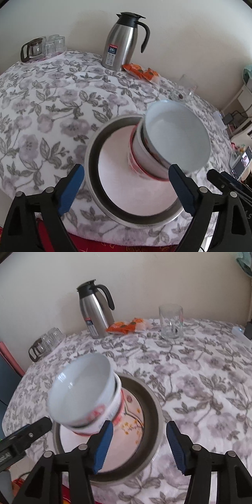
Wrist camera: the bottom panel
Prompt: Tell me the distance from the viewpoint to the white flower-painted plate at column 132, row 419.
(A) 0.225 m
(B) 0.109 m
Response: A

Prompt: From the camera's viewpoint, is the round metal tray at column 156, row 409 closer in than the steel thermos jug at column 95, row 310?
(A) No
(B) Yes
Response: B

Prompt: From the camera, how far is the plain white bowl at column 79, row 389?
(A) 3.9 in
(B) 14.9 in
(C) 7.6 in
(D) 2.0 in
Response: C

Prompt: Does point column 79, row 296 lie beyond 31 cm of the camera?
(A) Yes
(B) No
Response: A

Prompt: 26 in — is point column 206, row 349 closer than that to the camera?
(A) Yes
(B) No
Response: A

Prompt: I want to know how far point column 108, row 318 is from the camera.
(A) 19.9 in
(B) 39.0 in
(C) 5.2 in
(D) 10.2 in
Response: A

